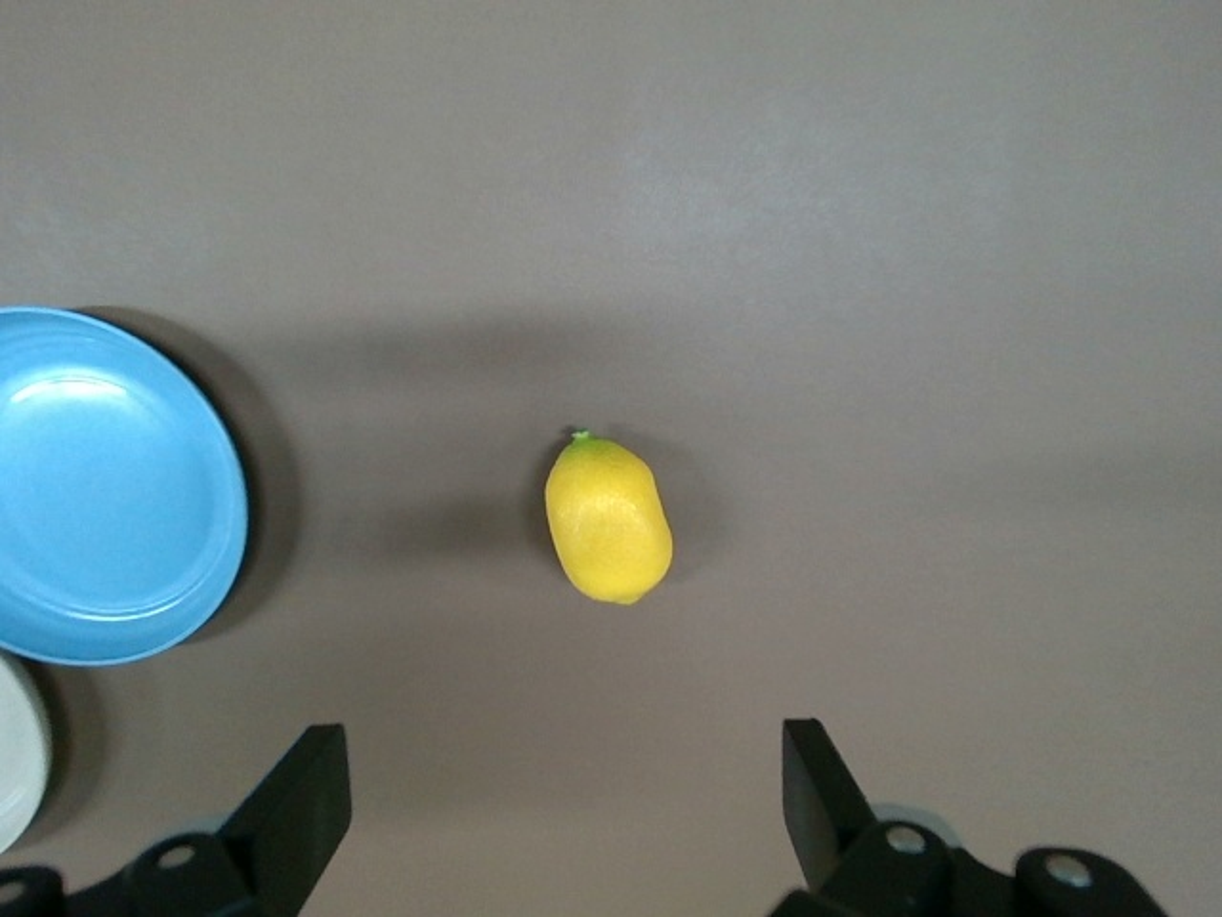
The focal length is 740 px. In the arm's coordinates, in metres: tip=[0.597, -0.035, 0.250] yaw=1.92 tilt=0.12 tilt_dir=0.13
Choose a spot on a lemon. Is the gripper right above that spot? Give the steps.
Lemon: pixel (608, 526)
Where the gripper would land: (599, 490)
Error right in the picture ≈ 0.004 m
Error up in the picture ≈ -0.016 m
Picture right, in the arm's axes = (cos(yaw), sin(yaw)) = (cos(1.92), sin(1.92)) = (-0.342, 0.940)
Picture up, in the arm's axes = (-sin(yaw), cos(yaw)) = (-0.940, -0.342)
Move = error right × picture right + error up × picture up = 0.004 × (-0.342, 0.940) + (-0.016) × (-0.940, -0.342) = (0.014, 0.009) m
Target = tip + move = (0.597, -0.035) + (0.014, 0.009) = (0.611, -0.026) m
Distance to move = √(0.014² + 0.009²) = 0.017 m
Lined up (within 0.02 m)? 0.017 < 0.02, so yes
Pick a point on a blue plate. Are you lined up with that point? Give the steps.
Blue plate: pixel (121, 469)
Where the gripper would land: (599, 490)
Error right in the picture ≈ -0.267 m
Error up in the picture ≈ 0.001 m
Picture right, in the arm's axes = (cos(yaw), sin(yaw)) = (cos(1.92), sin(1.92)) = (-0.342, 0.940)
Picture up, in the arm's axes = (-sin(yaw), cos(yaw)) = (-0.940, -0.342)
Move = error right × picture right + error up × picture up = -0.267 × (-0.342, 0.940) + 0.001 × (-0.940, -0.342) = (0.090, -0.251) m
Target = tip + move = (0.597, -0.035) + (0.090, -0.251) = (0.687, -0.286) m
Distance to move = √(0.090² + (-0.251)²) = 0.267 m
Lined up (within 0.02 m)? 0.267 ≥ 0.02, so no
